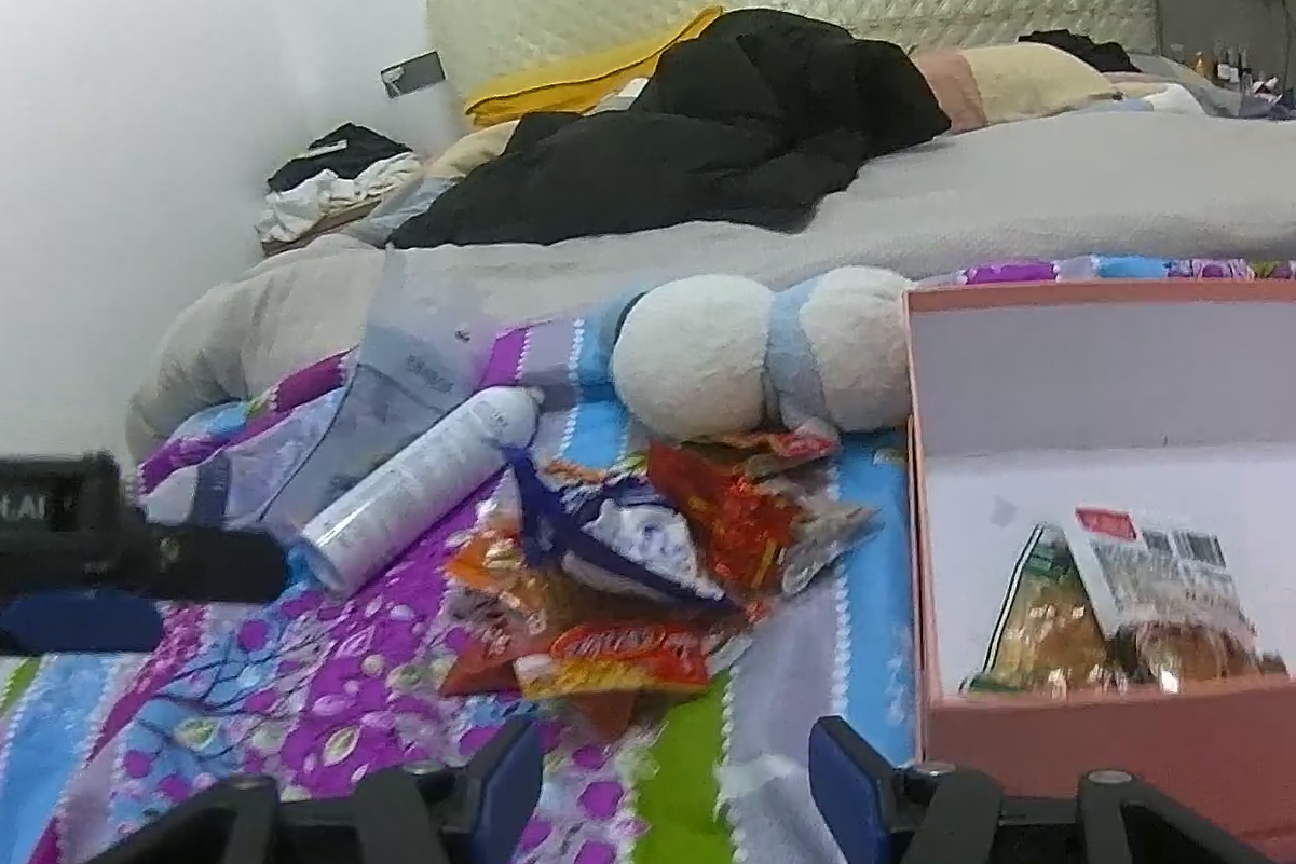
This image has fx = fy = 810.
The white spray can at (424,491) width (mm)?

57 millimeters wide.

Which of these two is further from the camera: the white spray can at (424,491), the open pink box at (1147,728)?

The more distant is the white spray can.

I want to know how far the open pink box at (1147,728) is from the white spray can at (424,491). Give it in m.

Looks like 0.475 meters.

